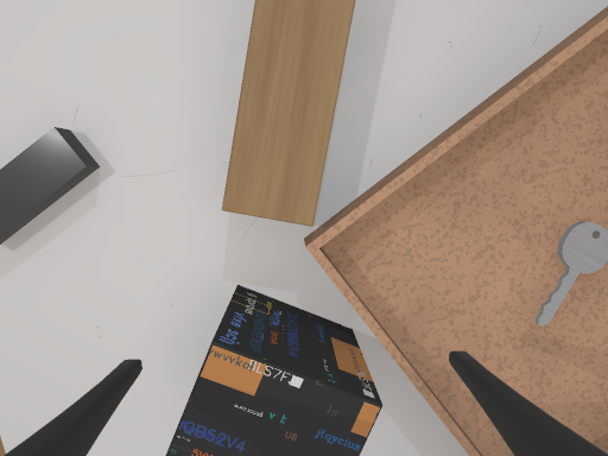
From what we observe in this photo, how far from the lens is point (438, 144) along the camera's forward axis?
0.186m

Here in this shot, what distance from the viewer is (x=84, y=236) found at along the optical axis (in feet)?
0.681

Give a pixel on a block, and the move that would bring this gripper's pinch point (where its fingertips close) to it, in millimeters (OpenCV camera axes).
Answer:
(286, 108), offset (-5, -94, 36)

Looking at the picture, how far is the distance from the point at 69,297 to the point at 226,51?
0.144 meters

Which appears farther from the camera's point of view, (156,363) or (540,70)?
(156,363)

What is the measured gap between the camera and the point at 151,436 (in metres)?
0.223

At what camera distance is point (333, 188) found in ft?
0.685

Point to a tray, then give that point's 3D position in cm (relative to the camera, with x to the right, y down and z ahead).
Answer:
[492,248], at (9.5, 1.1, 21.3)

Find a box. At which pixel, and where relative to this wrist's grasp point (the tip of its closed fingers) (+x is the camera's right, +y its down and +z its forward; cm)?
[278, 386], offset (-0.6, 1.0, 0.4)

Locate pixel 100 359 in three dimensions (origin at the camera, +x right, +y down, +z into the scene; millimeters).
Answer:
(-105, 68, 216)

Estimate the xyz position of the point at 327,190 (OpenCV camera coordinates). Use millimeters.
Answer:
(12, -19, 209)

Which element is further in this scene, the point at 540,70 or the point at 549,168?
the point at 549,168

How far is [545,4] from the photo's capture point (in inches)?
7.90

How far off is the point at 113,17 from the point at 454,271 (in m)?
0.204

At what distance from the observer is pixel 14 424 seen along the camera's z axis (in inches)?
8.64

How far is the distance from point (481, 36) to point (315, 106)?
9.4 centimetres

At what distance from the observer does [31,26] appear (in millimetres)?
194

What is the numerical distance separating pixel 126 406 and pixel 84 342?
40 millimetres

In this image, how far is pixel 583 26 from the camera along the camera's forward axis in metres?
0.197

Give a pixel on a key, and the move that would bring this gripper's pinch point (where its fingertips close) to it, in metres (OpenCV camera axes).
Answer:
(577,261), offset (0.140, -0.027, 0.071)
